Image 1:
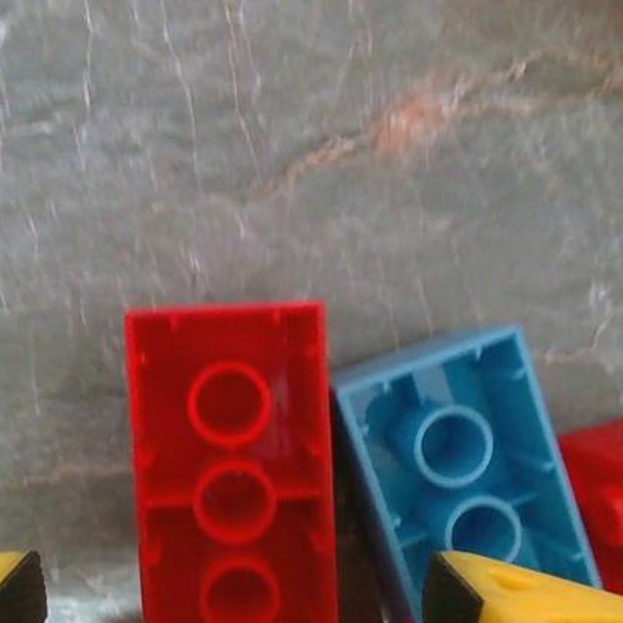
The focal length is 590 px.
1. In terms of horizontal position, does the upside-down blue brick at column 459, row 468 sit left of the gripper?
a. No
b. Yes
a. No
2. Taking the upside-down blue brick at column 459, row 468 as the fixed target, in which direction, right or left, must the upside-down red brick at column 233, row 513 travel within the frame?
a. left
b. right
b. right
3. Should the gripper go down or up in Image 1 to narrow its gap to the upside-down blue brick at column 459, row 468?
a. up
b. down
a. up
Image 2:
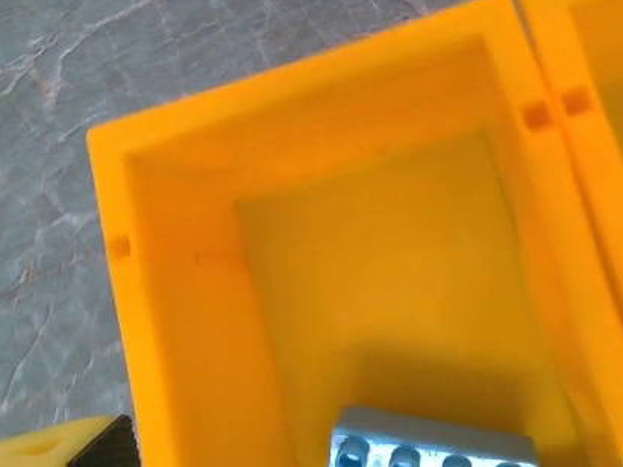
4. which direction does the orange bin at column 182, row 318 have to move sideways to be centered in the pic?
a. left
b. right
b. right
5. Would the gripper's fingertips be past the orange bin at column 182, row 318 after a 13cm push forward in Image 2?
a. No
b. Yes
b. Yes
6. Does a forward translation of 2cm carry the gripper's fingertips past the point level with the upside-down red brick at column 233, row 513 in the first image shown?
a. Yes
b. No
a. Yes
